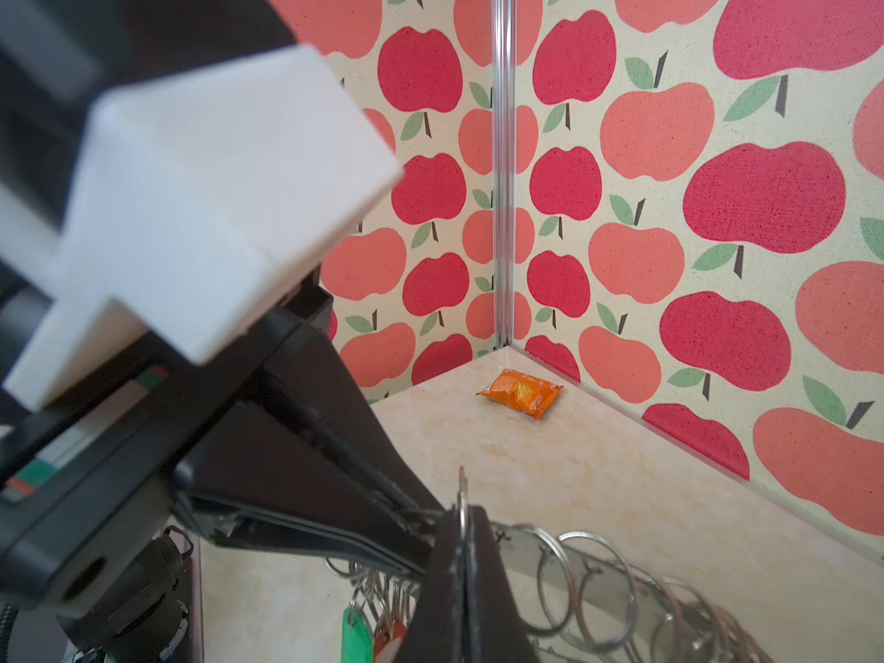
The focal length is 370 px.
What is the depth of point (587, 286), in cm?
78.2
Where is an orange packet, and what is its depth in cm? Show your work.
Position in the image: (529, 394)
Endpoints: (495, 380), (551, 404)
Span in the image = √((551 − 495)² + (404 − 380)²) = 61 px
Physical span ≈ 11.7 cm
Depth = focal length × physical span ÷ span in the image = 370 × 11.7 ÷ 61 = 71.0 cm
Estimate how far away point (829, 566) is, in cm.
46.1
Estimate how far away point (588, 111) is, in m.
0.69
